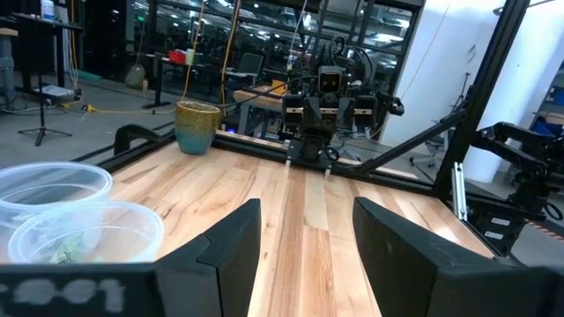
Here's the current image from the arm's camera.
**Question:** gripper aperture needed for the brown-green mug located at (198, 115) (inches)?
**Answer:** Maybe 3.8 inches.

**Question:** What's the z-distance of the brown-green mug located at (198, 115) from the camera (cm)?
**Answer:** Maybe 66.3 centimetres.

